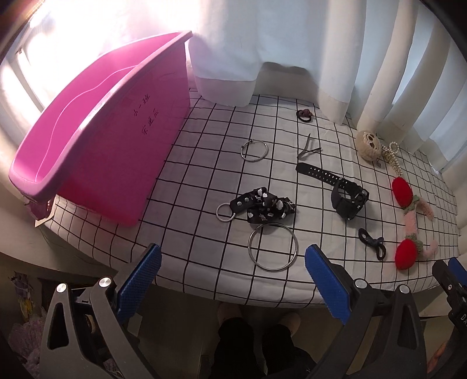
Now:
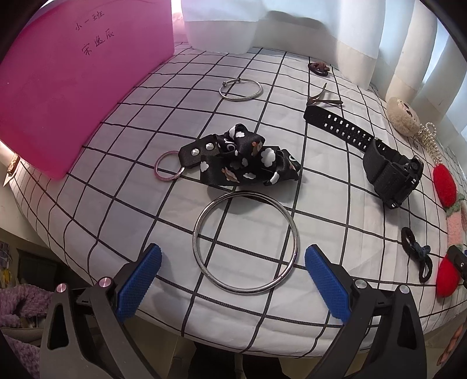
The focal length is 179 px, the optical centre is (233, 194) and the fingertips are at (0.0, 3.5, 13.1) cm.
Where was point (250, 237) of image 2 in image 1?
[274, 244]
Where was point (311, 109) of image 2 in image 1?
[300, 165]
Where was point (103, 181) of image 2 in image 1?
[181, 225]
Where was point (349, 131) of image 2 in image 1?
[323, 175]
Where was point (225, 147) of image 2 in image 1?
[256, 200]
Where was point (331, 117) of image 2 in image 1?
[312, 168]
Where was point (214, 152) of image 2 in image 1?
[250, 203]
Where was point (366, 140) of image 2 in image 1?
[334, 180]
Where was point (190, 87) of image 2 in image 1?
[218, 149]
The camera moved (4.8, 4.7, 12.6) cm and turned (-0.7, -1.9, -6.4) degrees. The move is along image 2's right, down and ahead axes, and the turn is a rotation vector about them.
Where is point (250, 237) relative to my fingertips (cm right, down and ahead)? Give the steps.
In image 1: (274, 244)
Lens distortion: too large to triangulate
Depth by eye: about 11.9 cm
Right of the camera = (x - centre x) * depth / focal length = (250 - 233) * 11.9 / 179 = 1.1 cm
Down from the camera = (y - centre y) * depth / focal length = (237 - 194) * 11.9 / 179 = 2.9 cm
Offset = (right, down, depth) - fingertips = (1.1, 2.9, 11.9) - (0.0, 3.5, 13.1) = (1.1, -0.6, -1.2) cm
If I closed now, would that point be between the fingertips? yes
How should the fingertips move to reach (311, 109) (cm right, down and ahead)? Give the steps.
In image 1: (300, 165)
Lens distortion: too large to triangulate
Depth by eye: about 15.5 cm
Right of the camera: about 7.9 cm
Down from the camera: about -8.7 cm
Offset = (right, down, depth) - fingertips = (7.9, -8.7, 15.5) - (0.0, 3.5, 13.1) = (7.9, -12.2, 2.4) cm
If I closed now, would that point be between the fingertips? no
